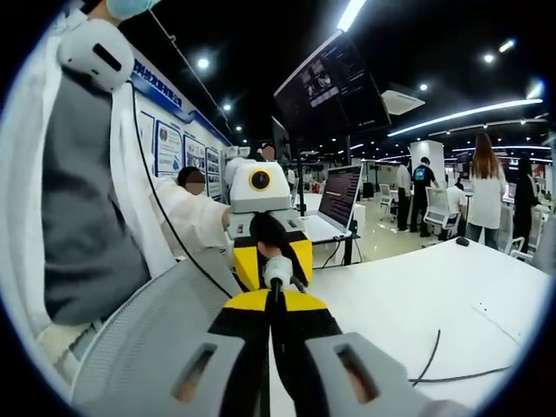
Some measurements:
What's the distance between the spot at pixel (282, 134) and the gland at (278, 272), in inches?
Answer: about 58.3 in
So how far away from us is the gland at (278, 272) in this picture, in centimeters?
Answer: about 12.2 cm
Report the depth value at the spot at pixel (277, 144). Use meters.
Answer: about 1.388 m
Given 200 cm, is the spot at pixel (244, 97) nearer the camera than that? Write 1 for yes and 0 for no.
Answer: 0
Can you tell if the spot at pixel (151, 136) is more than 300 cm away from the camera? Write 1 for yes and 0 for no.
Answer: 0
